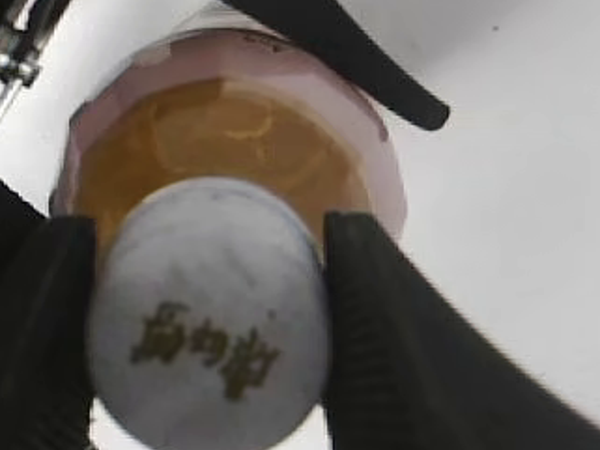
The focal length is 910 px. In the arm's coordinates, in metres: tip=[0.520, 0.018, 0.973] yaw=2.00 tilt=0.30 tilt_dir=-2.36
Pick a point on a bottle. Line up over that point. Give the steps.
Bottle: pixel (210, 157)
Going straight down, the gripper lands at: (212, 287)
Offset right in the image: about -0.003 m
Offset up in the image: about 0.011 m
Image right, in the arm's axes = (cos(yaw), sin(yaw)) = (cos(2.00), sin(2.00)) = (-0.416, 0.909)
Image up, in the arm's axes = (-sin(yaw), cos(yaw)) = (-0.909, -0.416)
Move = offset right * image right + offset up * image up = -0.003 * (-0.416, 0.909) + 0.011 * (-0.909, -0.416) = (-0.009, -0.007) m
Target = tip + move = (0.520, 0.018) + (-0.009, -0.007) = (0.511, 0.011) m
Length of the move = sqrt((-0.009)^2 + (-0.007)^2) = 0.011 m
Lined up to begin with (within 0.02 m)? 0.011 < 0.02, so yes
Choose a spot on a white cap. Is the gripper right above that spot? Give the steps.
White cap: pixel (210, 314)
Going straight down, the gripper lands at: (212, 287)
Offset right in the image: about 0.001 m
Offset up in the image: about 0.002 m
Image right, in the arm's axes = (cos(yaw), sin(yaw)) = (cos(2.00), sin(2.00)) = (-0.416, 0.909)
Image up, in the arm's axes = (-sin(yaw), cos(yaw)) = (-0.909, -0.416)
Move = offset right * image right + offset up * image up = 0.001 * (-0.416, 0.909) + 0.002 * (-0.909, -0.416) = (-0.002, 0.000) m
Target = tip + move = (0.520, 0.018) + (-0.002, 0.000) = (0.518, 0.018) m
Length of the move = sqrt((-0.002)^2 + 0.000^2) = 0.002 m
Lined up (within 0.02 m)? 0.002 < 0.02, so yes
